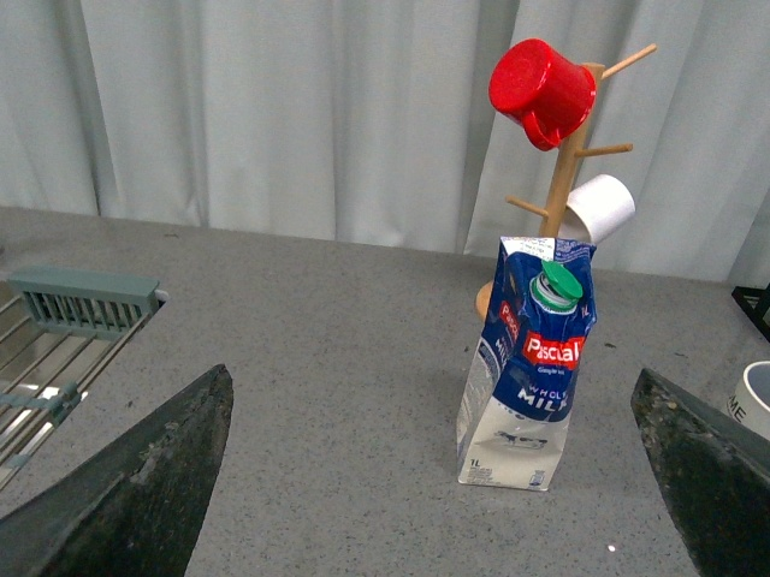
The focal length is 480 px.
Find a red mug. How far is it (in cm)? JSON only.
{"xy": [546, 93], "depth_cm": 40.2}
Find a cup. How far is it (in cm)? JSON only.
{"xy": [599, 204], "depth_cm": 51.6}
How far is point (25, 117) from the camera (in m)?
0.683
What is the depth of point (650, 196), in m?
0.654
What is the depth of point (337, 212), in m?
0.726
